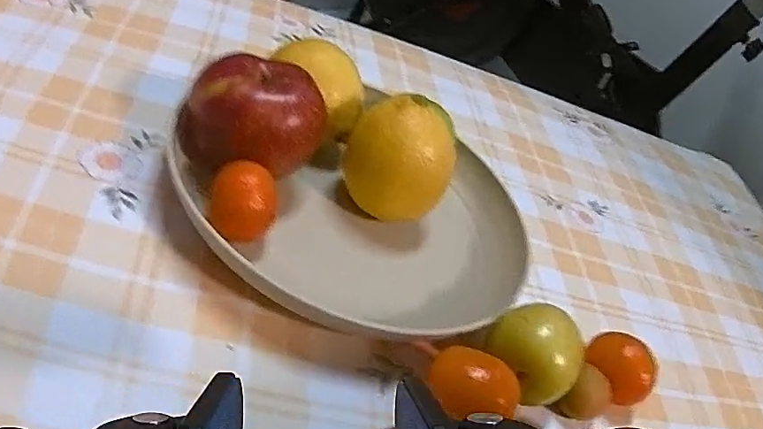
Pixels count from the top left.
- the small orange fruit at [242, 187] est. width (inches): 1
- the red apple at [252, 107] width (real) (inches): 3
- the cream plate vs the small orange fruit at [242, 187] closest: small orange fruit
